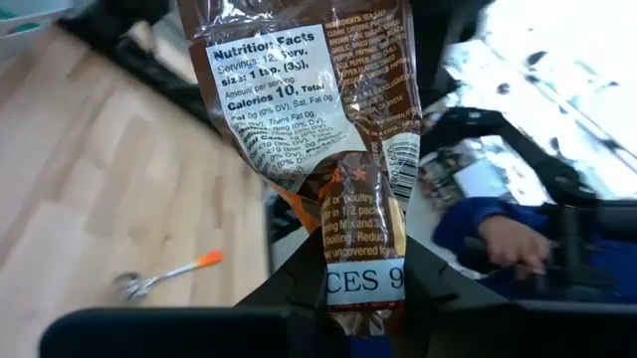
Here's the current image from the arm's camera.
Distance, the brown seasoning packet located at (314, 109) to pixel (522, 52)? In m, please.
4.678
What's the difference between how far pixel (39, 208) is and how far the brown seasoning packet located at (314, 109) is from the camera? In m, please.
0.220
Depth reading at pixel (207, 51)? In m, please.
0.097
